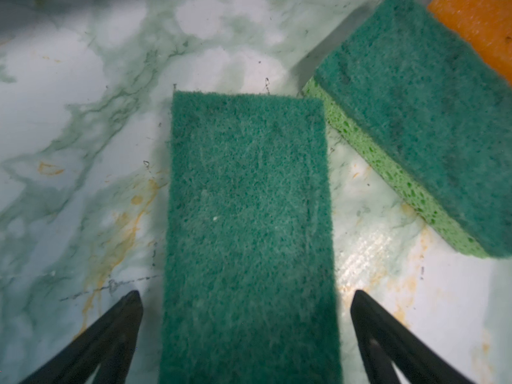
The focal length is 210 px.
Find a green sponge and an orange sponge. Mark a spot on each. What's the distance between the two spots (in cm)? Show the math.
Green sponge: at (250, 325), depth: about 8.3 cm
Orange sponge: at (497, 26), depth: about 11.0 cm
Gap in the image plane: about 18.0 cm
Depth gap = 11.0 - 8.3 = 2.7 cm
Total distance = sqrt(gap in the image plane^2 + depth gap^2) = sqrt(18.0^2 + 2.7^2) = 18.2 cm
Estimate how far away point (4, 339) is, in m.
0.094
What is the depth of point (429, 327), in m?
0.105
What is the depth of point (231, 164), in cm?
9.3
